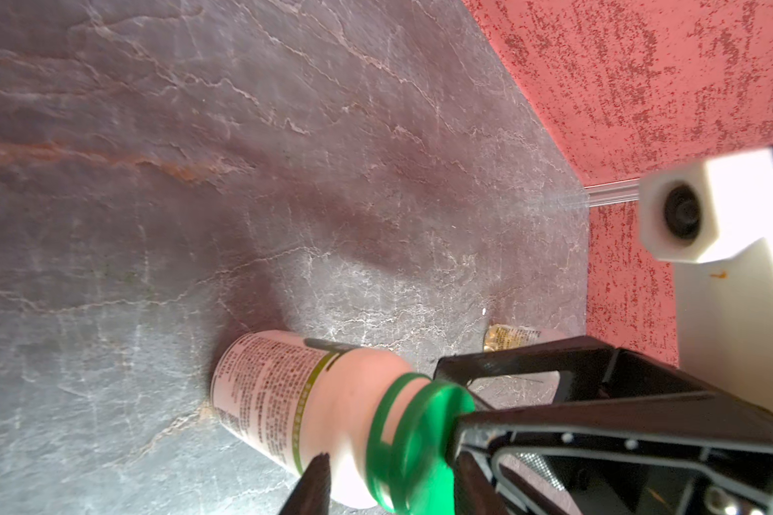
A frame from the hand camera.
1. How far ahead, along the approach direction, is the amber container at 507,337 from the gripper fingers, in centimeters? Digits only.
22.2
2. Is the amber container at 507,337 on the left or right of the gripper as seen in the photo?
right
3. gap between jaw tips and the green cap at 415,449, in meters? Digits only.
0.010
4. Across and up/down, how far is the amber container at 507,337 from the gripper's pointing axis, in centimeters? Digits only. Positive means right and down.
(12.2, 11.7)
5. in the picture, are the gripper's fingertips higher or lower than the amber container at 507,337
lower
